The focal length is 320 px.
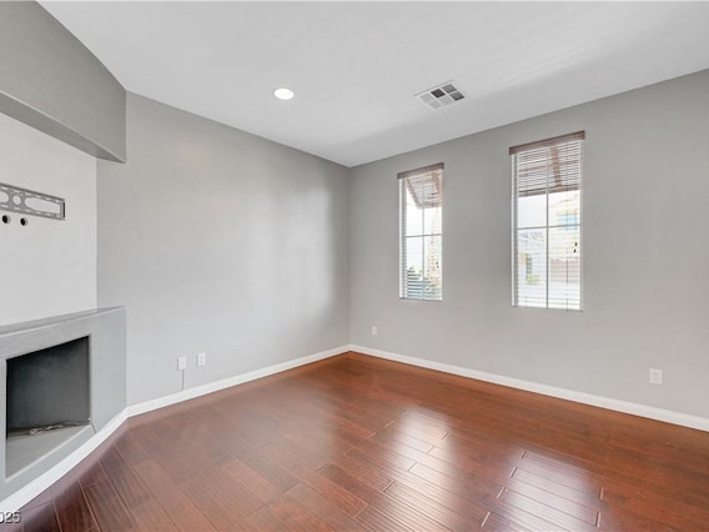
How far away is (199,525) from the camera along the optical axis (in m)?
1.65

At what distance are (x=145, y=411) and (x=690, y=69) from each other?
5.41 metres

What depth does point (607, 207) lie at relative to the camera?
3034mm

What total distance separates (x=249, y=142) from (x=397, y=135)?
5.80ft

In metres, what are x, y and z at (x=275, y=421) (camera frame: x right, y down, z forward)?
(-0.68, 1.33, 2.77)

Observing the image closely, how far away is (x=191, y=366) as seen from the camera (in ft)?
10.6

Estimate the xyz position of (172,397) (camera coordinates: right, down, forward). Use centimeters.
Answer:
(-175, 127, 309)

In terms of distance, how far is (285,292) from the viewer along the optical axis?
4.22 metres

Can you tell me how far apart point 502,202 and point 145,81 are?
364cm

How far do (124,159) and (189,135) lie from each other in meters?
0.68

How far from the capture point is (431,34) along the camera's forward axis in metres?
2.20

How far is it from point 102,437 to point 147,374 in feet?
2.01

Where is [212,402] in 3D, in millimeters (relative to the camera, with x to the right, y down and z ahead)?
(-1377, 1327, 3126)

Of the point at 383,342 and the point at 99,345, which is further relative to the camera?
the point at 383,342

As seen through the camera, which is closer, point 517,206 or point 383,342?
point 517,206

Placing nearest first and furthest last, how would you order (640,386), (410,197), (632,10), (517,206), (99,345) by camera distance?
(632,10)
(99,345)
(640,386)
(517,206)
(410,197)

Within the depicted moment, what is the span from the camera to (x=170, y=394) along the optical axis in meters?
3.09

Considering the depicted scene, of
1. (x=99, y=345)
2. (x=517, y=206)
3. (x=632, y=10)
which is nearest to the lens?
(x=632, y=10)

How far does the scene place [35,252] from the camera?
213 centimetres

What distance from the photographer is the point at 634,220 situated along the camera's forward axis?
2.91m

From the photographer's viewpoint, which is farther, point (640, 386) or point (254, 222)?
point (254, 222)

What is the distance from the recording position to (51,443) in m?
2.03

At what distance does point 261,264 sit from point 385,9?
2.82m
